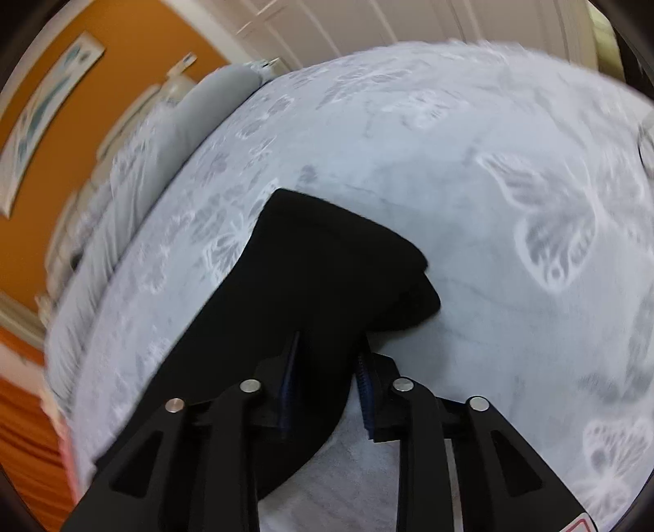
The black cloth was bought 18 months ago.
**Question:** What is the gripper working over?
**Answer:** A bed with a patterned cover

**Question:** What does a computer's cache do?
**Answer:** It keeps frequently used data close at hand so it can be accessed faster.

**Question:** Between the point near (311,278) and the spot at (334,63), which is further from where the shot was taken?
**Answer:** The spot at (334,63)

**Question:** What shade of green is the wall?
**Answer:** It's orange, not green.

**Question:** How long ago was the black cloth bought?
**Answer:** It was bought 18 months ago.

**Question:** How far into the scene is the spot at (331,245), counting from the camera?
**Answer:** 14.5 cm

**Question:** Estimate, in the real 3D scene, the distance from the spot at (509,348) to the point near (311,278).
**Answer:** 10.8 cm

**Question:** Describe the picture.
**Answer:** A black two-jawed gripper is at a piece of black fabric lying on a pale, butterfly-patterned bed cover, with an orange wall behind.

